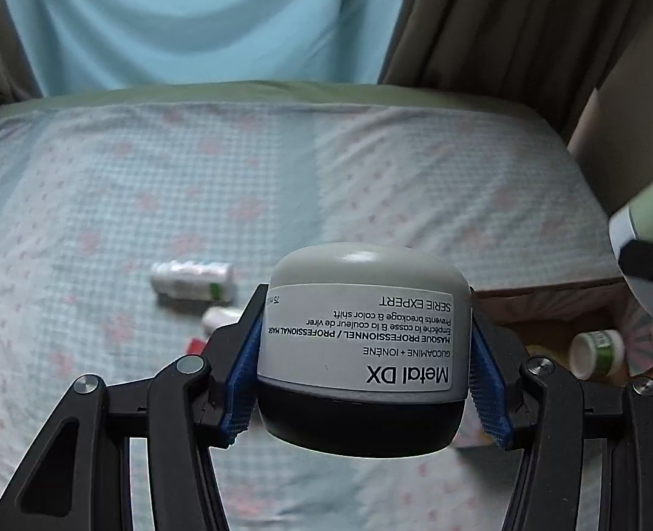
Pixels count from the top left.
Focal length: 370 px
camera range to the white bottle at column 192, row 280 (mm)	458
light blue checked sheet pixel	column 64, row 223
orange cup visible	nope
